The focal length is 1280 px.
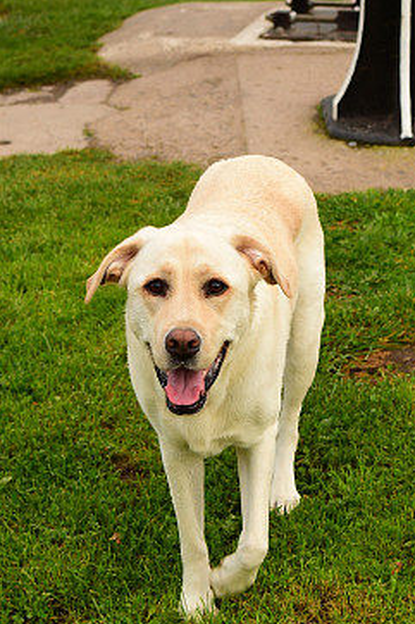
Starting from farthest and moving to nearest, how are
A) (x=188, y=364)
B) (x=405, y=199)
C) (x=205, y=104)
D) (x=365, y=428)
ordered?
1. (x=205, y=104)
2. (x=405, y=199)
3. (x=365, y=428)
4. (x=188, y=364)

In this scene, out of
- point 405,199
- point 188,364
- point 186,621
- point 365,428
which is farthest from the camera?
point 405,199

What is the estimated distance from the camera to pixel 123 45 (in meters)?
9.13

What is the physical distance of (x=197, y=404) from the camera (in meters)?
3.01

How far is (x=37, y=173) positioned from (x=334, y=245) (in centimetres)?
194

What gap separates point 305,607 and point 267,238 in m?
1.06

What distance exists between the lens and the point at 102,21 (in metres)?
9.84

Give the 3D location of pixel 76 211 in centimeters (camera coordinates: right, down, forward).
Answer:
(-64, -49, 626)

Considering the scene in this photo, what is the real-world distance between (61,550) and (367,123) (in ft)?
12.5

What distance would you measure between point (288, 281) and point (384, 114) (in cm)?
399

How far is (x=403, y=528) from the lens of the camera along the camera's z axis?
3887mm

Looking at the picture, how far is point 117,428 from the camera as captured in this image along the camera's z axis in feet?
14.9

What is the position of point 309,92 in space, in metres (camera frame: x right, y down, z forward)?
(0.61, -1.32, 7.62)

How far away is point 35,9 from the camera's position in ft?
34.0

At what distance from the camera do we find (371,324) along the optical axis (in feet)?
16.8

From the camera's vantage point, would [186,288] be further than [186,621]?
No

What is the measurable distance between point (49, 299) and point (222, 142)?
2.02m

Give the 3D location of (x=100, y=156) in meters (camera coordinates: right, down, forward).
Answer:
(-0.60, -0.87, 7.13)

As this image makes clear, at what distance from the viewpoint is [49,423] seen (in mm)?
4566

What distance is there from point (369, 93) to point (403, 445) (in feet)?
10.4

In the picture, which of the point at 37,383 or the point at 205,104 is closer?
the point at 37,383

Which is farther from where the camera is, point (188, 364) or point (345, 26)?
point (345, 26)

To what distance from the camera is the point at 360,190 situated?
248 inches
